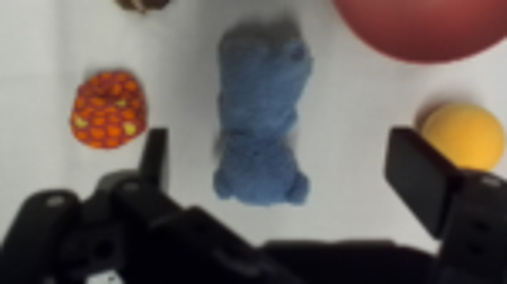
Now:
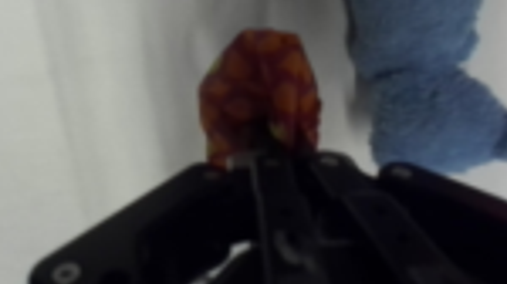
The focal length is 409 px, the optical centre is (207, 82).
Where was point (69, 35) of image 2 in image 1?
[14, 58]
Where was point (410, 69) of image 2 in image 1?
[246, 133]
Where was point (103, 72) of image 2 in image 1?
[36, 89]
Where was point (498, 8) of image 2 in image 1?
[323, 97]
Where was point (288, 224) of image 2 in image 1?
on the gripper
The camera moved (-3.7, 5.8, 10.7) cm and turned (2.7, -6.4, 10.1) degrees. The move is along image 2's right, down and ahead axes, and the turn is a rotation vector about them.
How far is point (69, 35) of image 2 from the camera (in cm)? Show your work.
Same point in image 1: (14, 58)
Lens distortion: small
Without the rotation = (14, 58) rotated by (-2.7, 6.4, -10.1) degrees = (68, 107)
Parallax in y = 107 - 35 = 72 px
Pixels from centre = 107 - 82 = 25 px
Depth = (focal length * move down - pixels from centre * move ahead) / parallax = (409 * 5.8 - 25 * 10.7) / 72 = (2372.2 - 267.5) / 72 = 2104.7 / 72 = 29.2 cm
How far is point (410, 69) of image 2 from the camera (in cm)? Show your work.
Same point in image 1: (246, 133)
Lens distortion: small
Without the rotation = (246, 133) rotated by (-2.7, 6.4, -10.1) degrees = (303, 142)
Parallax in x = 303 - 410 = -107 px
Pixels from centre = 303 - 207 = 96 px
Depth = (focal length * move right - pixels from centre * move ahead) / parallax = (409 * (-3.7) - 96 * 10.7) / (-107) = (-1513.3 - 1027.2) / (-107) = -2540.5 / (-107) = 23.7 cm
